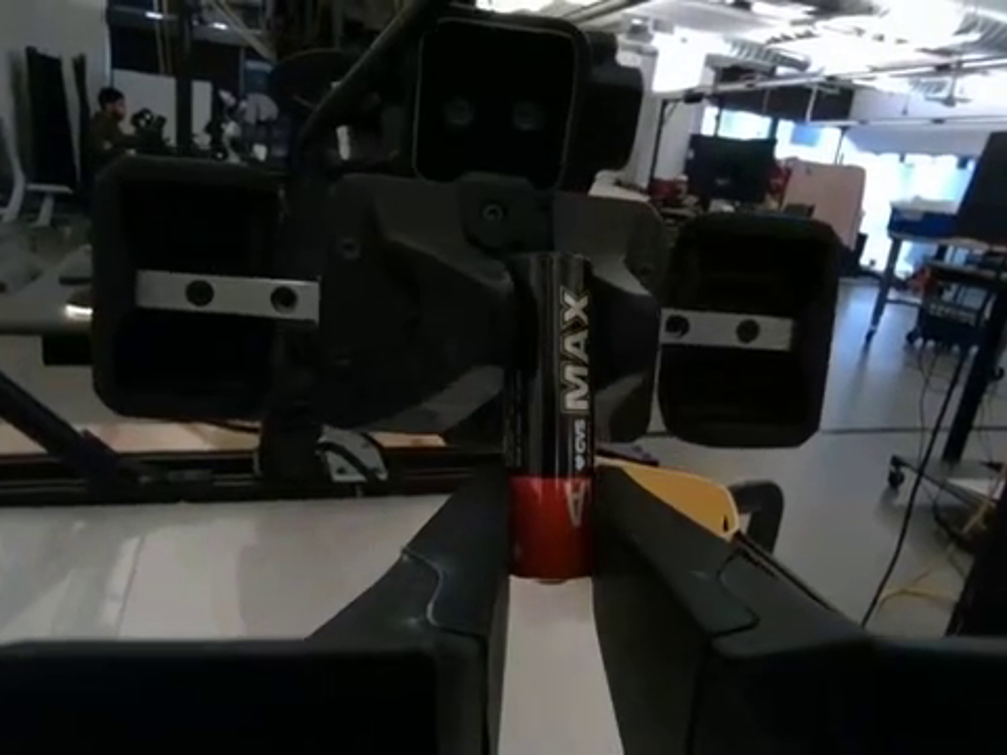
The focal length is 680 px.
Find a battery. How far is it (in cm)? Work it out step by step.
Position in the image: (548, 389)
Edges: (548, 252), (548, 579)
Size in the image = 579 - 252 = 327 px
True size ≈ 4.9 cm
Depth = focal length * true size / size in the image = 680 * 4.9 / 327 = 10.2 cm
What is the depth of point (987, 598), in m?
1.464
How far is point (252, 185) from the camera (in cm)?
17.0
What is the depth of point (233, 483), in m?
0.590
